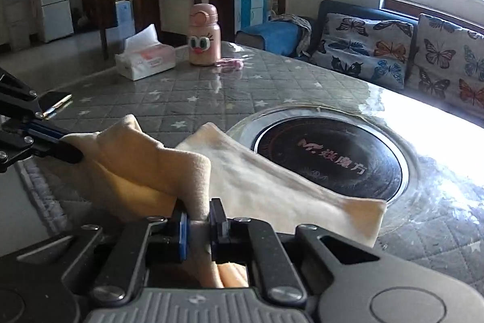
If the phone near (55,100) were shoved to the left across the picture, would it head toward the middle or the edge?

the edge

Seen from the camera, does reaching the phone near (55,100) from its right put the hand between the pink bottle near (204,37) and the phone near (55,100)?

yes

